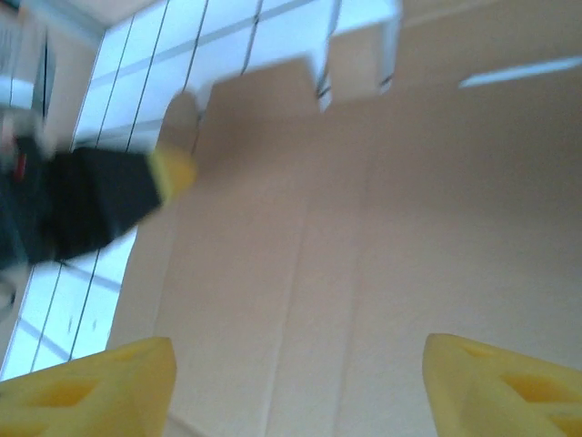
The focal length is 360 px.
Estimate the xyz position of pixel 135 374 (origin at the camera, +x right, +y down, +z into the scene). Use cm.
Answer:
(-3.2, 3.1, 7.3)

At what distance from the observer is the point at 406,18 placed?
0.259 metres

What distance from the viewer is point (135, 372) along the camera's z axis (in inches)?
2.89

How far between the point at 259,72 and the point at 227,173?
0.337 ft

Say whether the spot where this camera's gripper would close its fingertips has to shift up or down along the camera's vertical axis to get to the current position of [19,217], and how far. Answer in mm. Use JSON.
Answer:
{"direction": "up", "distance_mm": 37}

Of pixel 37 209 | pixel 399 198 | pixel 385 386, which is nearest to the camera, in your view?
pixel 37 209

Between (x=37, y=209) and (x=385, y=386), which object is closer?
(x=37, y=209)

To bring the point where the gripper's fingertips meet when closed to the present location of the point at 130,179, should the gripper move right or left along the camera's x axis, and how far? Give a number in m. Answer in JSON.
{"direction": "left", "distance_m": 0.093}

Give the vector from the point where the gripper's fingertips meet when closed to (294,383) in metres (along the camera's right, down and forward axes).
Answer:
(0.000, 0.075, 0.151)

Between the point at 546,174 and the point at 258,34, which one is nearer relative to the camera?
the point at 546,174

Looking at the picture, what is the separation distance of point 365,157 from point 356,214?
0.041 metres

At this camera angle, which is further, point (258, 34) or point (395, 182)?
point (258, 34)

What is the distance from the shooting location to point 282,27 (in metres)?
0.340

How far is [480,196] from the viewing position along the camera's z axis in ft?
0.661

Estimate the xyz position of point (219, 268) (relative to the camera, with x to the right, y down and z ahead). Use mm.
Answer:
(-62, 40, 314)

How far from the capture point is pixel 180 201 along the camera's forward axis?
1.223 feet

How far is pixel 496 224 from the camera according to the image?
7.60 inches

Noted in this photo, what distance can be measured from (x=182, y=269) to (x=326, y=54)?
23.3cm

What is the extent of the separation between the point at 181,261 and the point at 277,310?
0.130 m

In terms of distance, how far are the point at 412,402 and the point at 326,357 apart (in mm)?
59

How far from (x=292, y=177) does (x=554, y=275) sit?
182 millimetres

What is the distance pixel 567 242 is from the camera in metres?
0.173

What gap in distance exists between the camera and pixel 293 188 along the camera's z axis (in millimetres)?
285

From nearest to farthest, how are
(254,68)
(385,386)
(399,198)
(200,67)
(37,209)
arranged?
(37,209)
(385,386)
(399,198)
(254,68)
(200,67)

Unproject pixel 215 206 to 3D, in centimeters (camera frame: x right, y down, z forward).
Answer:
(-7.0, -1.5, 33.7)

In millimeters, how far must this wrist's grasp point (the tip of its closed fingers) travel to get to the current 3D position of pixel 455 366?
37

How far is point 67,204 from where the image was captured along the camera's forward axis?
19.3cm
